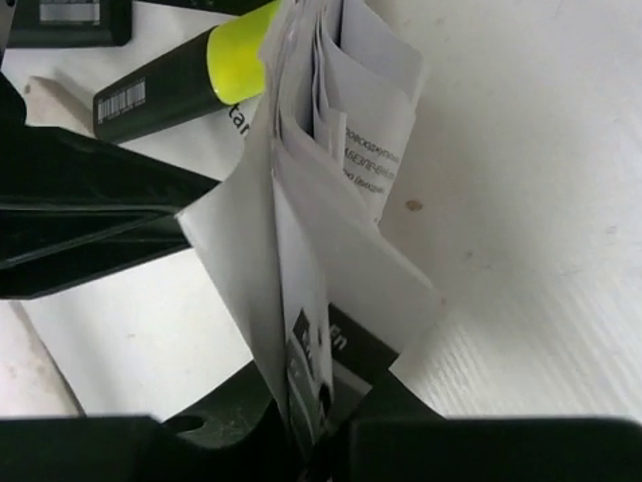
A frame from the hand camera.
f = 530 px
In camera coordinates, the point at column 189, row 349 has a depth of 9.1 inches.
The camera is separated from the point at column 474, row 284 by 6.9 inches.
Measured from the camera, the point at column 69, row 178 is 4.2 inches away.
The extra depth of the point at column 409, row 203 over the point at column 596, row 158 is 1.1 inches.
